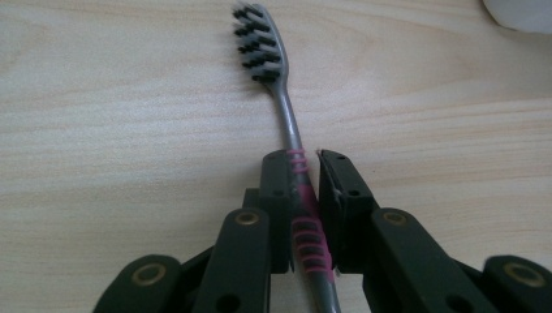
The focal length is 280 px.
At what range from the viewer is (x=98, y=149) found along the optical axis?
10.3cm

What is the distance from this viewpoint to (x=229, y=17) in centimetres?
11.3

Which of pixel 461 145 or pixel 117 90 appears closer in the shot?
pixel 117 90

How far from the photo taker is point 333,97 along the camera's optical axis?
0.120 metres

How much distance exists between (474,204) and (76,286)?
168mm

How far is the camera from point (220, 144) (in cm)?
11.1

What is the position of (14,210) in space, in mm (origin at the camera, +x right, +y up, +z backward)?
(-91, -19, -98)

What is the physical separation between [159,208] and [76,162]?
0.034m

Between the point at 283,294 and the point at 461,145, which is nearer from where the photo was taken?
the point at 283,294

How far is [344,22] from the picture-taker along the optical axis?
121 millimetres

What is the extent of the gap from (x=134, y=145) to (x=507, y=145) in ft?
0.545

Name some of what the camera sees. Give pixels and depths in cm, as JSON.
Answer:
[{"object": "tub", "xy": [521, 13], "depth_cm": 12.3}, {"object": "table", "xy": [104, 131], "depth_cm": 10.3}, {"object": "toothbrush", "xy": [287, 118], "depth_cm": 11.4}]

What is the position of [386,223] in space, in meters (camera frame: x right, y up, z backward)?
(0.027, -0.016, -0.069)

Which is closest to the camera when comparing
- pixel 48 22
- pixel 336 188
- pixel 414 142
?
pixel 336 188

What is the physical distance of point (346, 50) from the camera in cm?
12.1

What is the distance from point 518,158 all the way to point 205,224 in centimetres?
14.9

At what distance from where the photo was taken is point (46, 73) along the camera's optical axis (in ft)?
0.330

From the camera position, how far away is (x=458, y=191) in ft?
0.423
